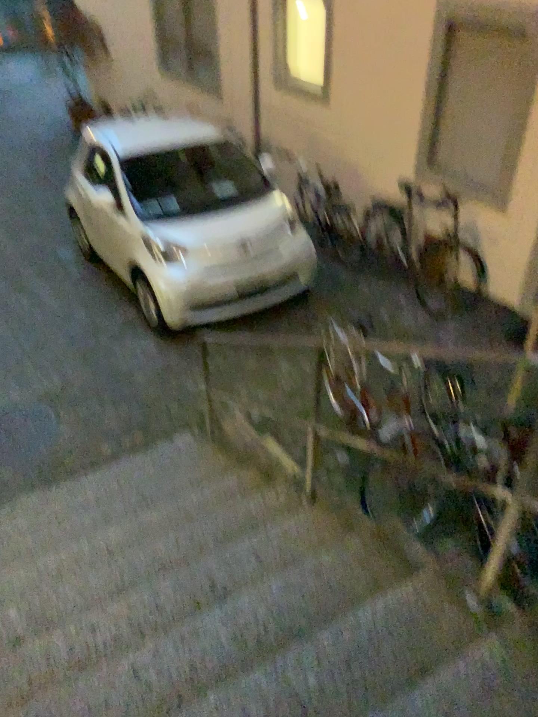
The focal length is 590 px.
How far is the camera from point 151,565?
2639 millimetres

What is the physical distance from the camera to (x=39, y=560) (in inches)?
117

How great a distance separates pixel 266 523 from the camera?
9.02ft

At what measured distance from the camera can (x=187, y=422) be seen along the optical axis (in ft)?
14.9

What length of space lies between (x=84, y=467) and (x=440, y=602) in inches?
119

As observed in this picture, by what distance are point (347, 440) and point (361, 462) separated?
0.27m

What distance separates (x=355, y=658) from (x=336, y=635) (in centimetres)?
9

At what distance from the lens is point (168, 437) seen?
442 centimetres

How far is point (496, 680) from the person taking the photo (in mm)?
1497

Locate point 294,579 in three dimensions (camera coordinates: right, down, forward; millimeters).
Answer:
(98, 846, 2182)

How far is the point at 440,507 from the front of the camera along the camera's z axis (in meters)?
3.67

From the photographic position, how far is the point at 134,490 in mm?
3641

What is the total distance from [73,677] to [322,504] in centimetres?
197

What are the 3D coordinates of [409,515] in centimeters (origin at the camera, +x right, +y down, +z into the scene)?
(87, 101, 364)

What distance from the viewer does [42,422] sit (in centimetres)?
466

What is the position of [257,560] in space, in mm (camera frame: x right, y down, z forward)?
(-41, 868, 2447)

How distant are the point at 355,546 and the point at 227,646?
2.34ft
